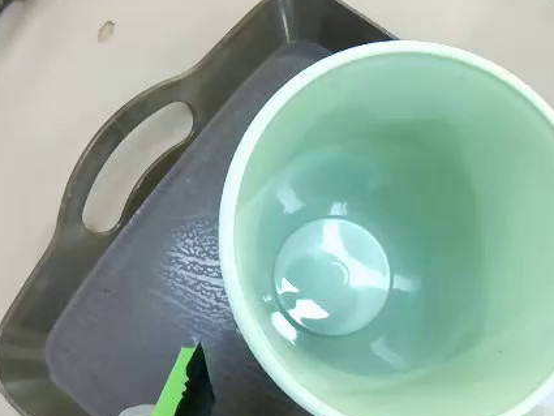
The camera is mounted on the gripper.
the point at [133, 42] depth value: 28.0 centimeters
the point at [140, 316] distance to camera: 24.5 centimeters
viewer distance to the point at [546, 200]: 10.9 centimeters
camera-to-point at [408, 172] distance: 15.7 centimeters
true distance the point at [349, 77] to the point at [140, 316]: 18.8 centimeters
camera depth of the point at [419, 91]: 11.5 centimeters
camera depth of the point at [383, 107]: 12.4 centimeters
